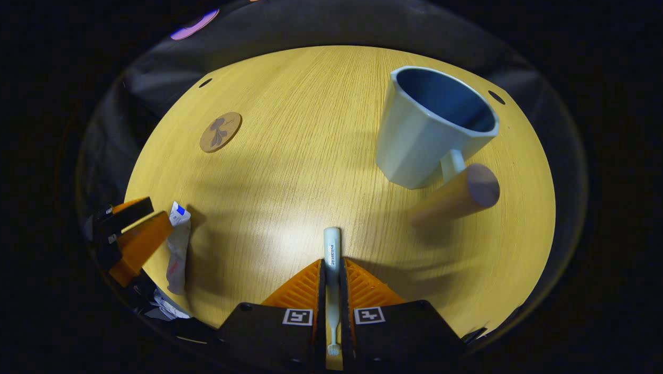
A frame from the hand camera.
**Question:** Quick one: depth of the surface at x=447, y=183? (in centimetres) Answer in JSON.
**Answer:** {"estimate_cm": 7.9}

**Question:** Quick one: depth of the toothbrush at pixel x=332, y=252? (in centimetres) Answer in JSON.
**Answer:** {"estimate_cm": 14.0}

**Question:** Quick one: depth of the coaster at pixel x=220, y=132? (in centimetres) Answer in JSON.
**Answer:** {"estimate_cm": 22.2}

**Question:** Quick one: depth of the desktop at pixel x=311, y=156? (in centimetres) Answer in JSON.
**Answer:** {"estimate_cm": 18.9}

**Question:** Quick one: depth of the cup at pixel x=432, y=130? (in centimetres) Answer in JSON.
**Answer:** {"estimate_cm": 7.5}

